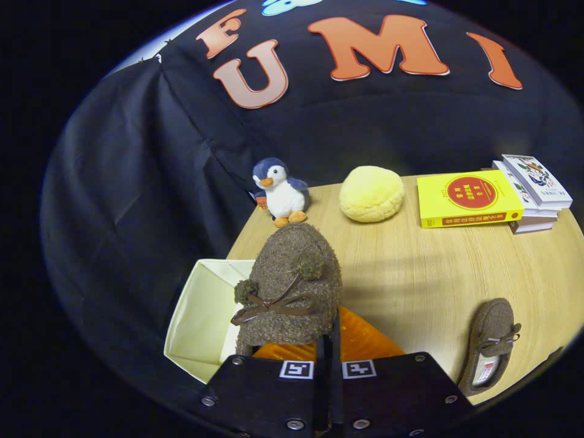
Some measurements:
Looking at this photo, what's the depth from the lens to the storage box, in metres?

Close to 0.347 metres.

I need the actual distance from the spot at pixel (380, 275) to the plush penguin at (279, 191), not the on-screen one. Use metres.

approx 0.377 metres

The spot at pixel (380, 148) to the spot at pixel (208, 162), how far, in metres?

Around 0.783 metres.

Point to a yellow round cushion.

(371, 193)

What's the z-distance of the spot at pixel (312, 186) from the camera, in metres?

It's about 0.875 metres away.

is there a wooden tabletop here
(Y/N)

Y.

